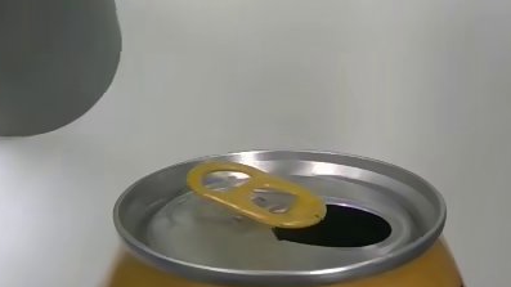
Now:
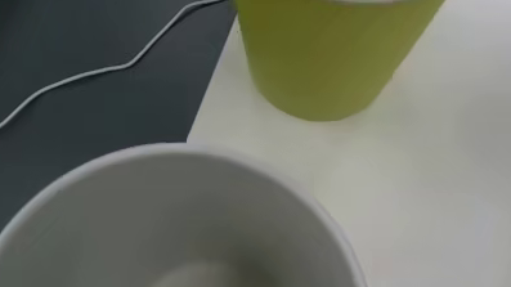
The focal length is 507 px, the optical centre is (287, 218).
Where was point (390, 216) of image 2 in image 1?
out of view
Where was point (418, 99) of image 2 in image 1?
out of view
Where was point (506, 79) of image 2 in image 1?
out of view
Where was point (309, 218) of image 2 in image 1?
out of view
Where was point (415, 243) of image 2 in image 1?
out of view
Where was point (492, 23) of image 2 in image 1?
out of view
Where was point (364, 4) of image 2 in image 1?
out of view
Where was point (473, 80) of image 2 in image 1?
out of view
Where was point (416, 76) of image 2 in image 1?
out of view
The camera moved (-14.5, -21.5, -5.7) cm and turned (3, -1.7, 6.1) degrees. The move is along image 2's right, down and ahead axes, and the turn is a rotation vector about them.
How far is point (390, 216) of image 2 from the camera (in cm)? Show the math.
Same point in image 1: out of view, so can't triangulate
Depth ≈ 52.1 cm
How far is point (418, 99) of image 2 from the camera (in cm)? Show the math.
Same point in image 1: out of view, so can't triangulate
Depth ≈ 55.9 cm
